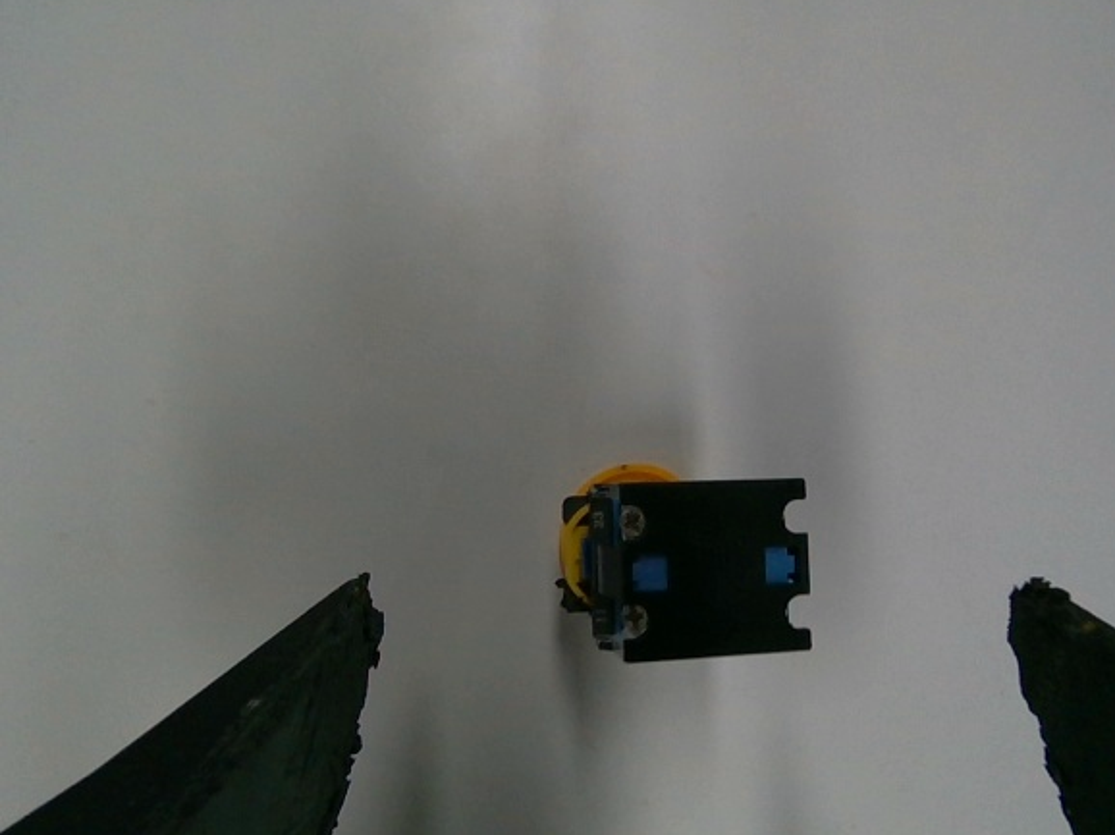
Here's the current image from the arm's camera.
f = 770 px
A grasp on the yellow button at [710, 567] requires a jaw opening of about 28 mm.
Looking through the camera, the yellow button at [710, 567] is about 123 mm away.
